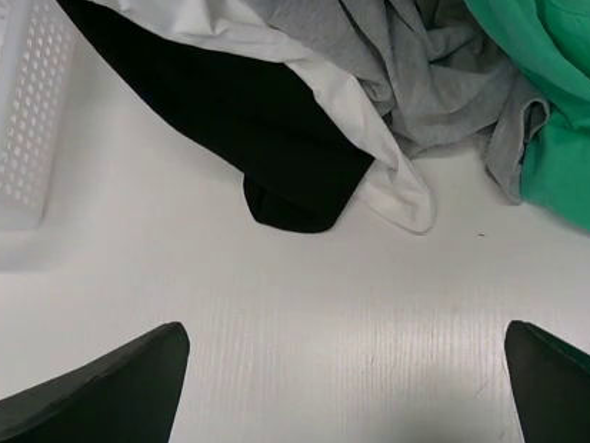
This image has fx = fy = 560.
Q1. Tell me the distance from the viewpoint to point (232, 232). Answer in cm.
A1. That's 45.6 centimeters.

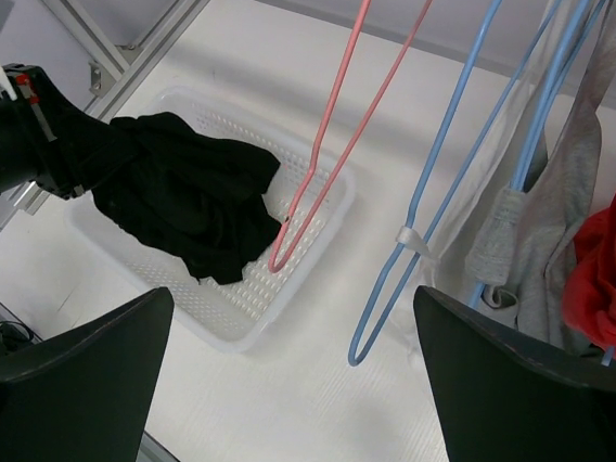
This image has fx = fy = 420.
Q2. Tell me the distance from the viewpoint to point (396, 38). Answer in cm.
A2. That's 72.3 centimeters.

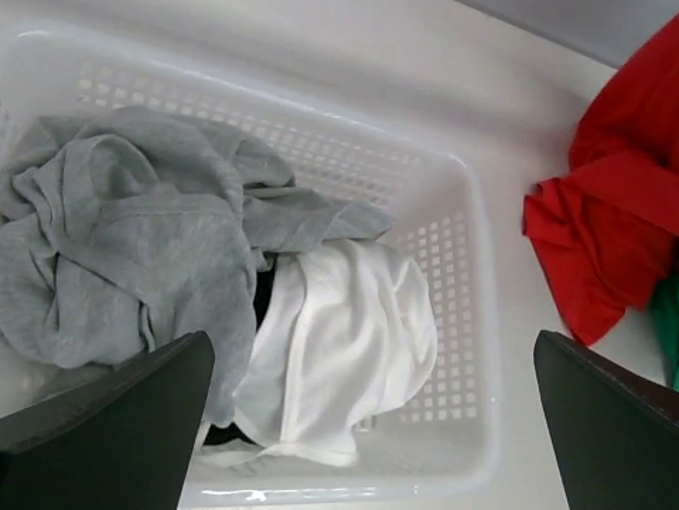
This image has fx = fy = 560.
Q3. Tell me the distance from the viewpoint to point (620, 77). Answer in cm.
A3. That's 63.5 centimeters.

